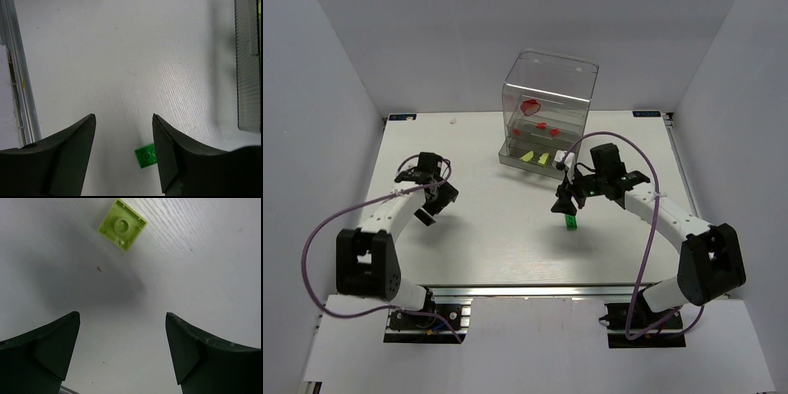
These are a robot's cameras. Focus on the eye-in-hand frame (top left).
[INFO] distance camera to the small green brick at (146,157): 270 millimeters.
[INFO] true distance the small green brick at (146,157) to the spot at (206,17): 270 millimeters.
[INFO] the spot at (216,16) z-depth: 285 millimeters.
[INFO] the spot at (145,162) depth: 269 millimeters.
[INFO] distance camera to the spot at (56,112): 309 millimeters.
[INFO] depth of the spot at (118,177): 278 millimeters.
